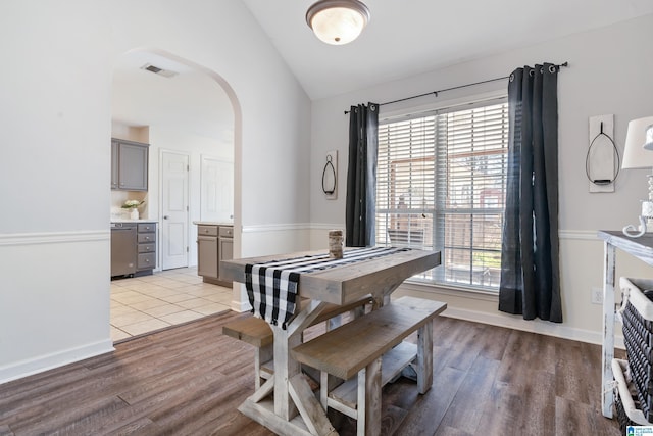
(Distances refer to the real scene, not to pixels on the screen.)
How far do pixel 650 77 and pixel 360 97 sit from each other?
7.89ft

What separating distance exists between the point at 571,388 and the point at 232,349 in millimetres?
2135

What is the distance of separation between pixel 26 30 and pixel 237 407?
2.48 metres

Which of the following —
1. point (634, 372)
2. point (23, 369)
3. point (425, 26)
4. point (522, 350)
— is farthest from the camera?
point (425, 26)

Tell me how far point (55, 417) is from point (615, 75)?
4097 mm

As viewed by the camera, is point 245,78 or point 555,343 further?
point 245,78

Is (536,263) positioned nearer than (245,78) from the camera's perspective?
Yes

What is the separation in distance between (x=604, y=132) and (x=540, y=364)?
5.78 ft

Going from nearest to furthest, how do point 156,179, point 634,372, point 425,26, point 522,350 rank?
1. point 634,372
2. point 522,350
3. point 425,26
4. point 156,179

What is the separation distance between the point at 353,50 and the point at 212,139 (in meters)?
3.82

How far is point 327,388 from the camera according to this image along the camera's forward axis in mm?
1597

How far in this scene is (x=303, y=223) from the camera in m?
4.21

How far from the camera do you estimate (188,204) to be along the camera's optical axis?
20.0 ft

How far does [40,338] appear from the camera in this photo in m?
2.13

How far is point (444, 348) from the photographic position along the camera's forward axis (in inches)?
99.9

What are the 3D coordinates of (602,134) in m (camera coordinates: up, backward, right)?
(0.63, -2.59, 2.07)

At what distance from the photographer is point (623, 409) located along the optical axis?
144 centimetres

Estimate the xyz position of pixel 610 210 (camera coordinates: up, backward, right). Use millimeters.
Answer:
(53, -2576, 2120)

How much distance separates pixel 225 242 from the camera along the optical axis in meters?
4.30

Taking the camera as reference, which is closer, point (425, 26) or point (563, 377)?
point (563, 377)

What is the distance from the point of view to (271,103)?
3721 mm

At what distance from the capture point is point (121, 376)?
6.79 ft

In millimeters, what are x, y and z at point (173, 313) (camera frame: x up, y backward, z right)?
(-916, -3299, -1457)
